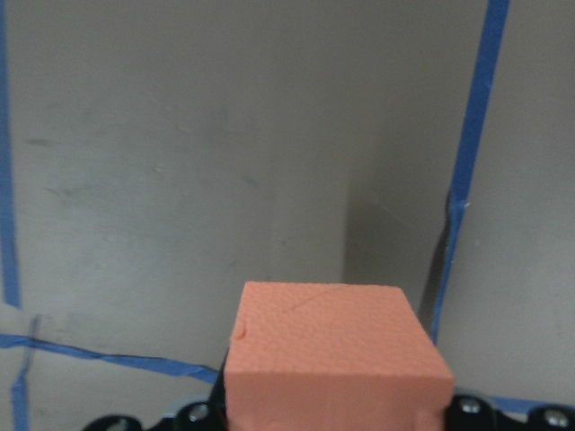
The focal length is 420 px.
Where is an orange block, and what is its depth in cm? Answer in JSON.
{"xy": [326, 356], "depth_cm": 10.9}
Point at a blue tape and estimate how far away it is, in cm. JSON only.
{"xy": [458, 180], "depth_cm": 21.3}
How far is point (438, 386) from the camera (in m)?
0.105
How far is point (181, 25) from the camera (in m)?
0.199
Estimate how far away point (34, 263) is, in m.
0.232
